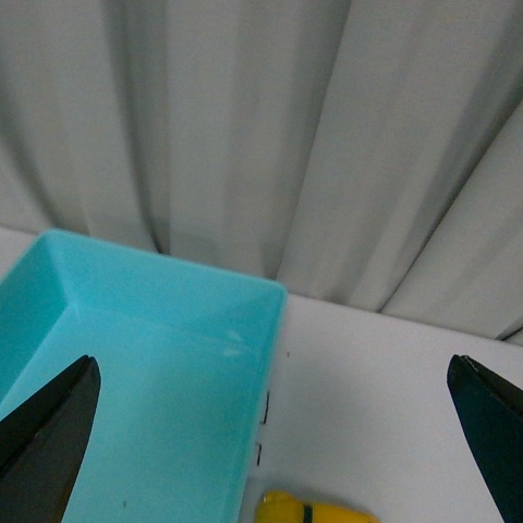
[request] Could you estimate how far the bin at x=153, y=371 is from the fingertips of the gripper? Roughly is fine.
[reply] 35 cm
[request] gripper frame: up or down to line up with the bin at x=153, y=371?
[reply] down
